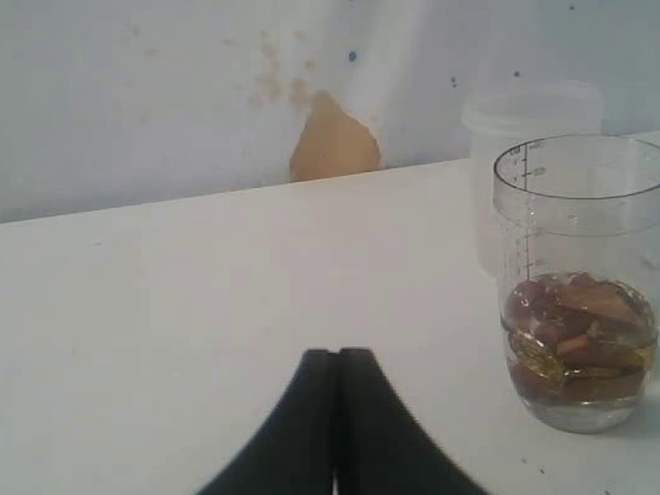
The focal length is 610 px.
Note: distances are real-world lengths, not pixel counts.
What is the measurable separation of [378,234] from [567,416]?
271 millimetres

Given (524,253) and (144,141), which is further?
(144,141)

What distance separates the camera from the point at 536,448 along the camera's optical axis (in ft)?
1.13

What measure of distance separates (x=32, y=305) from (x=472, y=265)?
0.39 metres

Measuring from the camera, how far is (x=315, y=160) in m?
0.72

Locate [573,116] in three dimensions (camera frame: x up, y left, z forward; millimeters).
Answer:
(86, -161, 402)

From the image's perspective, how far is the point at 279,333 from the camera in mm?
465

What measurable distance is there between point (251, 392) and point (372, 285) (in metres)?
0.14

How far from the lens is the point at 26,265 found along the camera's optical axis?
24.14 inches

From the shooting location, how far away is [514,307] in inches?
12.82

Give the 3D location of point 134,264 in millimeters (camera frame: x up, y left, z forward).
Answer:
(-16, 188, 588)

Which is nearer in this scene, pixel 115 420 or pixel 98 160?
pixel 115 420

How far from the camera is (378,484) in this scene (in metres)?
0.07

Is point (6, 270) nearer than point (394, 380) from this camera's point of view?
No

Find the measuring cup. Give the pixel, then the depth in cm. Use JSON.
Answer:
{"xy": [586, 279], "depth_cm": 29.3}

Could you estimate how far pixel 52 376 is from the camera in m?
0.45

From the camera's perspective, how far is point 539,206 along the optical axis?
0.28 meters

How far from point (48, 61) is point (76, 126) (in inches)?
2.93
